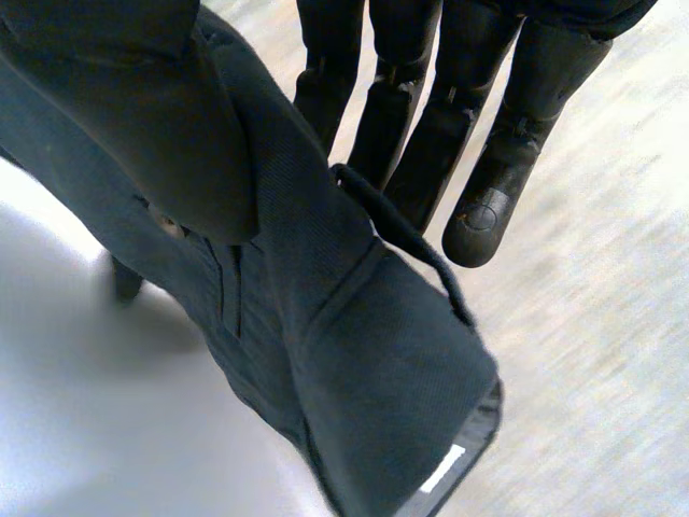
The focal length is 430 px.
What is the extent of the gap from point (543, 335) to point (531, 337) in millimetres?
14

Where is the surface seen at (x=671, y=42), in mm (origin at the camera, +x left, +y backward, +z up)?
(-429, -547, 276)

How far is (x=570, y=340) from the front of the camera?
1.622 feet

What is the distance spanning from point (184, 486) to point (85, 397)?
0.355ft

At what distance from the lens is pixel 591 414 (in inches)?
18.53

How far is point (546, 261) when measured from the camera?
52.3 centimetres

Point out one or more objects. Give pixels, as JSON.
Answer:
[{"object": "small white label", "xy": [441, 470]}]

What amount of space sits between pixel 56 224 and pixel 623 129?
68.8 cm

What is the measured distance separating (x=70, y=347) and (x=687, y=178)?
0.678m

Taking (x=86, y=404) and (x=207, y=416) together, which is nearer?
(x=86, y=404)

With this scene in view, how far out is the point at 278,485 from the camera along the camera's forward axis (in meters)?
0.462

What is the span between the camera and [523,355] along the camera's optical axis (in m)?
0.504

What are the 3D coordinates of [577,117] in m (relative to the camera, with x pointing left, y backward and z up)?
(-0.313, -0.556, 0.181)

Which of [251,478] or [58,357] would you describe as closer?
[58,357]

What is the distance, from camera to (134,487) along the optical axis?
12.04 inches

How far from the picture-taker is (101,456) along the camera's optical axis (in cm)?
30.2

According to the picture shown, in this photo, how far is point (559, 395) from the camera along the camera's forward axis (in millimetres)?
483

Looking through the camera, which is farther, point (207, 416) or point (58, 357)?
point (207, 416)
